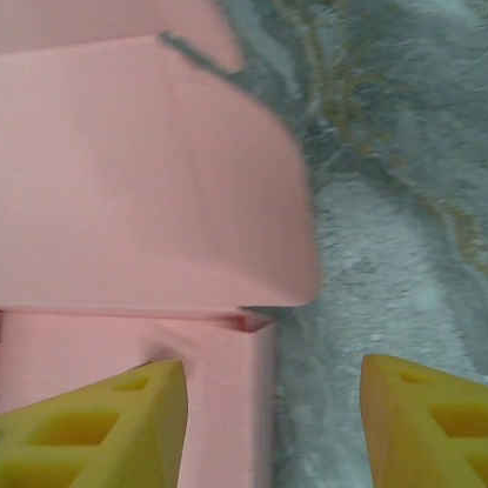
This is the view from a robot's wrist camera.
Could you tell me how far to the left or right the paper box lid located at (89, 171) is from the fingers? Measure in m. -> Approximately 0.056 meters left.
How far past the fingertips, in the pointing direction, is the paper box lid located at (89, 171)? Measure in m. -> Around 0.064 meters to go.
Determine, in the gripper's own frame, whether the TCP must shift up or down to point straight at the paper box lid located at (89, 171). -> Move the gripper up.
